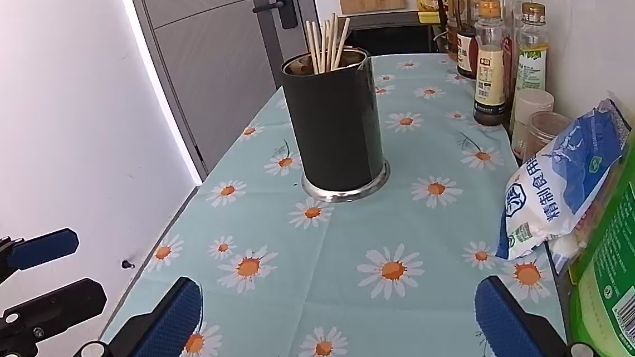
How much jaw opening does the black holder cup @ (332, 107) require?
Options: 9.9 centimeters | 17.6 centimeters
9.9 centimeters

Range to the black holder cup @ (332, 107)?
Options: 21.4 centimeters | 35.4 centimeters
35.4 centimeters

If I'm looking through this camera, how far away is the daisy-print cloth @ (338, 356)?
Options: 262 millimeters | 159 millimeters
262 millimeters

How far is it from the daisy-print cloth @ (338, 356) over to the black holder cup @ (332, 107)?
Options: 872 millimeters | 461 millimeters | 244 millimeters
244 millimeters

